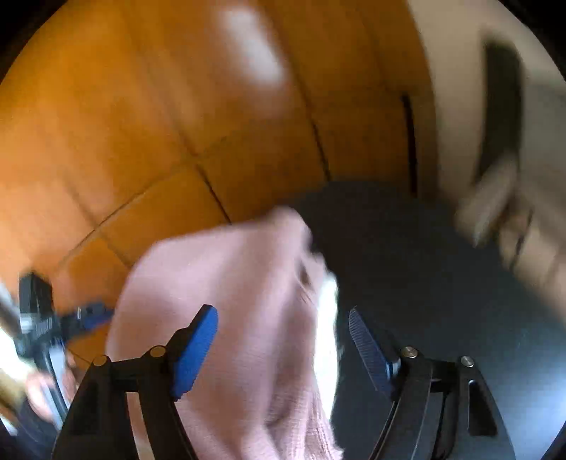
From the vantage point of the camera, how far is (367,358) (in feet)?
0.270

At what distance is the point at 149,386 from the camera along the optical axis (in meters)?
0.052

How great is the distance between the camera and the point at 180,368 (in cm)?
6.6

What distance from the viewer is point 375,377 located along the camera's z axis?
72 mm

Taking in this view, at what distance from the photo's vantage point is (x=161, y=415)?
0.042 metres

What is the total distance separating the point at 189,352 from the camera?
76 millimetres

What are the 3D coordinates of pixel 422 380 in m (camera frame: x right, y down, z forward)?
(0.049, 0.046, 0.052)

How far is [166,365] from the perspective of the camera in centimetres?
6.5

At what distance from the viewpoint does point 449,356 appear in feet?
0.550

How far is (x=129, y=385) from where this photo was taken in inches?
2.27
